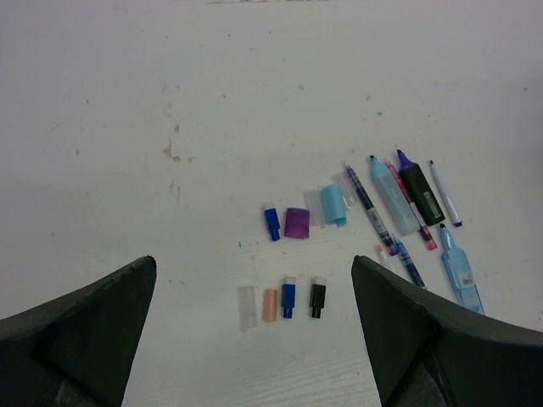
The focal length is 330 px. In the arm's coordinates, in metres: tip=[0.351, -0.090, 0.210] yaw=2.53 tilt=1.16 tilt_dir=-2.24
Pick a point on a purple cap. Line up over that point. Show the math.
Purple cap: pixel (297, 220)
Where the gripper would land: (241, 290)
Gap right in the image ~ 0.058 m
Gap up in the image ~ 0.072 m
Image right, in the arm's axes = (cos(yaw), sin(yaw)) = (cos(2.53), sin(2.53)) = (-0.819, 0.574)
Image up, in the arm's axes = (-sin(yaw), cos(yaw)) = (-0.574, -0.819)
Move = gap right * image right + gap up * image up = 0.058 * (-0.819, 0.574) + 0.072 * (-0.574, -0.819) = (-0.089, -0.026) m
Target = tip + move = (0.351, -0.090) + (-0.089, -0.026) = (0.262, -0.116) m
Length of the move = sqrt((-0.089)**2 + (-0.026)**2) = 0.093 m
Lined up to begin with (within 0.02 m)? 0.093 >= 0.02, so no
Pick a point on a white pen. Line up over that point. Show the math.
White pen: pixel (455, 218)
Where the gripper would land: (241, 290)
Gap right in the image ~ 0.252 m
Gap up in the image ~ 0.084 m
Image right, in the arm's axes = (cos(yaw), sin(yaw)) = (cos(2.53), sin(2.53)) = (-0.819, 0.574)
Image up, in the arm's axes = (-sin(yaw), cos(yaw)) = (-0.574, -0.819)
Move = gap right * image right + gap up * image up = 0.252 * (-0.819, 0.574) + 0.084 * (-0.574, -0.819) = (-0.255, 0.076) m
Target = tip + move = (0.351, -0.090) + (-0.255, 0.076) = (0.096, -0.014) m
Length of the move = sqrt((-0.255)**2 + 0.076**2) = 0.266 m
Lined up to begin with (within 0.02 m)? 0.266 >= 0.02, so no
